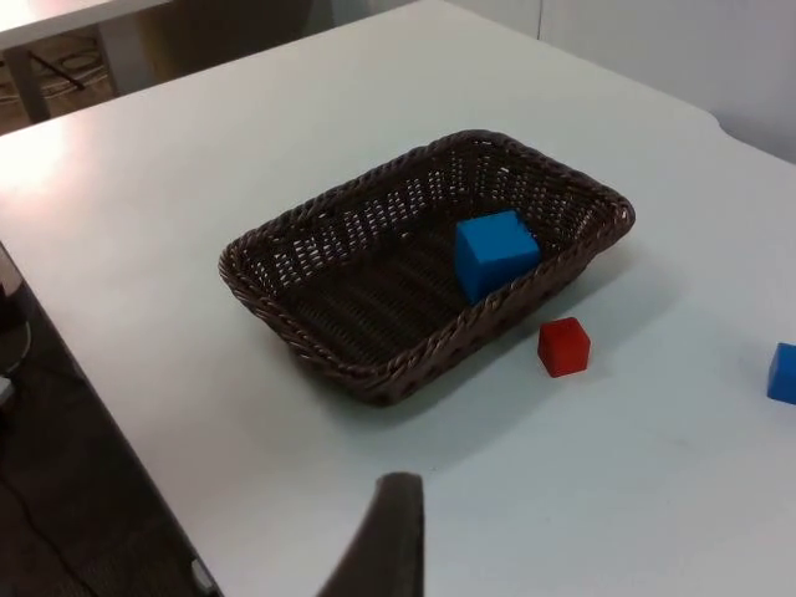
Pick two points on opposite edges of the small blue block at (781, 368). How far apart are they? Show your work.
True span: about 4.0 cm
Opposite edges: (781, 343), (781, 401)
Span in the image = 401 - 343 = 58 px
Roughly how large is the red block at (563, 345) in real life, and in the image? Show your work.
True span: about 3.9 cm
Opposite edges: (557, 320), (570, 372)
Span in the image = sqrt((570 - 557)^2 + (372 - 320)^2) = 54 px
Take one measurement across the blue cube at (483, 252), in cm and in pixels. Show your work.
True span: about 6.4 cm
Opposite edges: (456, 270), (525, 228)
Span in the image = sqrt((525 - 456)^2 + (270 - 228)^2) = 81 px
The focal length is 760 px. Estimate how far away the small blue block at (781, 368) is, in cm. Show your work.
Distance from the camera = focal length * true span / span in the image = 760 * 4.0 / 58 = 52.4 cm
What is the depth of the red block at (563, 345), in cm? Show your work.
Distance from the camera = focal length * true span / span in the image = 760 * 3.9 / 54 = 54.9 cm
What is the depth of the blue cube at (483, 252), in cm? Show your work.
Distance from the camera = focal length * true span / span in the image = 760 * 6.4 / 81 = 60.0 cm
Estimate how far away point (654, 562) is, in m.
0.443
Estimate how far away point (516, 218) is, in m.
0.591
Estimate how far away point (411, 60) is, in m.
0.958
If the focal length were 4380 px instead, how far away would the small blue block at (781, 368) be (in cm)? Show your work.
Distance from the camera = focal length * true span / span in the image = 4380 * 4.0 / 58 = 302.1 cm
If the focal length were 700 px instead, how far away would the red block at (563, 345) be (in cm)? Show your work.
Distance from the camera = focal length * true span / span in the image = 700 * 3.9 / 54 = 50.6 cm
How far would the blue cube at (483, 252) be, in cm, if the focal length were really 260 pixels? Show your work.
Distance from the camera = focal length * true span / span in the image = 260 * 6.4 / 81 = 20.5 cm
